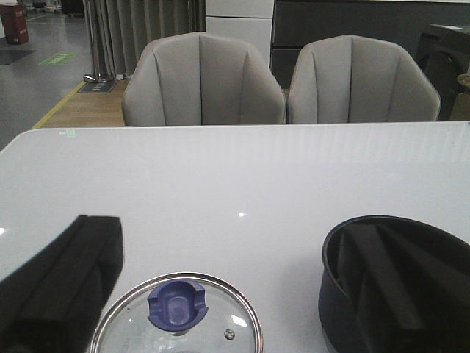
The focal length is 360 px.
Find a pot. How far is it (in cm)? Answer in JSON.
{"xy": [330, 301], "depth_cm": 35.1}
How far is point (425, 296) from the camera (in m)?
0.076
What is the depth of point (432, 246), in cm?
41.0
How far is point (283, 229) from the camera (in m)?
0.545
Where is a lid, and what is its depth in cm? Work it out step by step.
Pixel: (221, 324)
Edge pixels: (106, 312), (255, 312)
Span in pixels = 255 - 106 = 149 px
Real span ≈ 16.5 cm
Distance from the camera = focal length × real span / span in pixels = 360 × 16.5 / 149 = 39.9 cm
